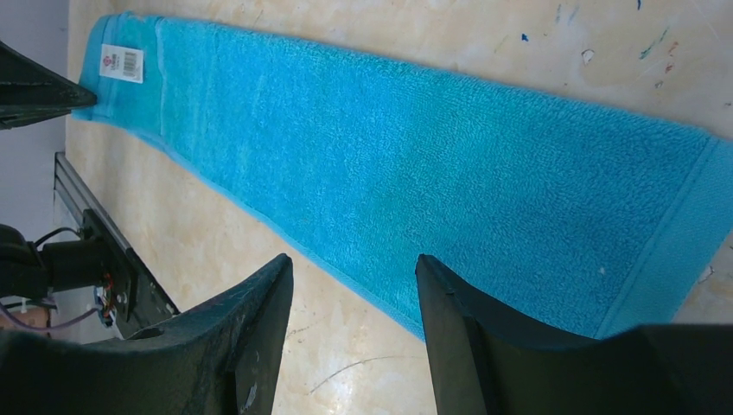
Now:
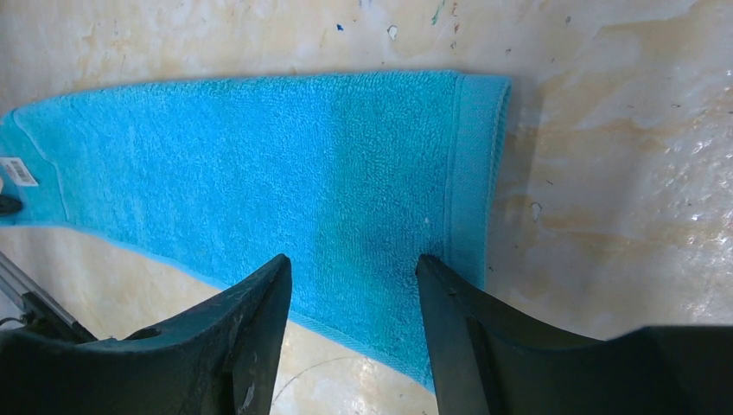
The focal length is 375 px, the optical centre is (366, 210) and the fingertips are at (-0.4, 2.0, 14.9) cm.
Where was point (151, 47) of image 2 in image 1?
[295, 10]
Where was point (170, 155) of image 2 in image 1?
[299, 116]
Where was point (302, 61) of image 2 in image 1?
[469, 61]
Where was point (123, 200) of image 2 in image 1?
[228, 143]
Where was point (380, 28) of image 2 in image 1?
[574, 49]
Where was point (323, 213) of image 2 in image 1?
[450, 216]
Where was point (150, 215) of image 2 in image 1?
[255, 167]
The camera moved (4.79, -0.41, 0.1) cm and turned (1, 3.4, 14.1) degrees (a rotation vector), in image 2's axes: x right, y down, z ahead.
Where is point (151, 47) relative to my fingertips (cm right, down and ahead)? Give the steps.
Match in image 1: (295, 10)
Lens distortion: small
Without the rotation = (295, 10) rotated by (-1, -3.4, -14.1) degrees = (226, 41)
Disparity in x = 226 − 151 = 75 px
Pixels from centre = 226 − 366 = -140 px
Depth = (focal length × move right − pixels from centre × move ahead) ÷ disparity = (375 × 4.79 − (-140) × 0.1) ÷ 75 = (1796.25 − (-14)) ÷ 75 = 1810.25 ÷ 75 = 24.1 cm
Right of the camera ≈ -14.0 cm
Down from the camera ≈ -10.6 cm
From the fingertips = (right, down, depth) − fingertips = (-14.0, -10.6, 24.1) − (-0.4, 2.0, 14.9) = (-13.6, -12.6, 9.2) cm
Would closing now pinch that exact spot? no
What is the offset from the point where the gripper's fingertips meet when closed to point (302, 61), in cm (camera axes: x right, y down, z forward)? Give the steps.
Match in image 1: (469, 61)
Lens distortion: small
Without the rotation = (469, 61) rotated by (-1, -3.4, -14.1) degrees = (407, 53)
Disparity in x = 407 − 302 = 105 px
Pixels from centre = 407 − 366 = 41 px
Depth = (focal length × move right − pixels from centre × move ahead) ÷ disparity = (375 × 4.79 − 41 × 0.1) ÷ 105 = (1796.25 − 4.1) ÷ 105 = 1792.15 ÷ 105 = 17.1 cm
Right of the camera = (x − centre x) × depth ÷ focal length = (302 − 366) × 17.1 ÷ 375 = -2.9 cm
Down from the camera = (y − centre y) × depth ÷ focal length = (61 − 210) × 17.1 ÷ 375 = -6.8 cm
From the fingertips = (right, down, depth) − fingertips = (-2.9, -6.8, 17.1) − (-0.4, 2.0, 14.9) = (-2.5, -8.8, 2.2) cm
Would closing now pinch that exact spot? no
